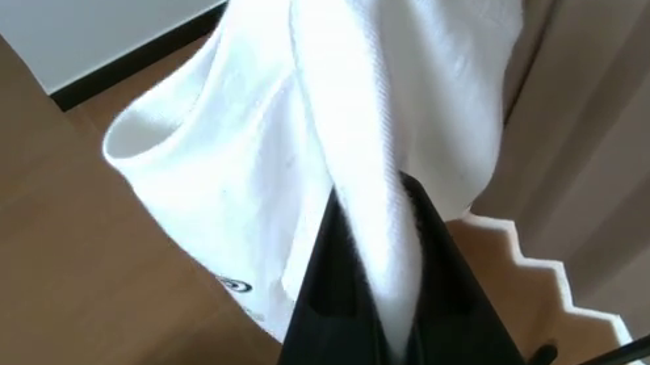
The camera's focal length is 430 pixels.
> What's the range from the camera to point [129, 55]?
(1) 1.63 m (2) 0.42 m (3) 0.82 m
1
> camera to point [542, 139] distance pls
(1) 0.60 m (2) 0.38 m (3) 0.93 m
3
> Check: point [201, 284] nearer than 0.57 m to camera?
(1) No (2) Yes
1
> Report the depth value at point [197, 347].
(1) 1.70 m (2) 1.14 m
2
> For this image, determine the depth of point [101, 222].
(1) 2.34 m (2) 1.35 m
2
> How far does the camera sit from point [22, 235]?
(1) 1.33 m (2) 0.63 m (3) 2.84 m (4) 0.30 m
1
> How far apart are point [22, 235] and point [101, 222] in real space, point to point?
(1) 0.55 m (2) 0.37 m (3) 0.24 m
3
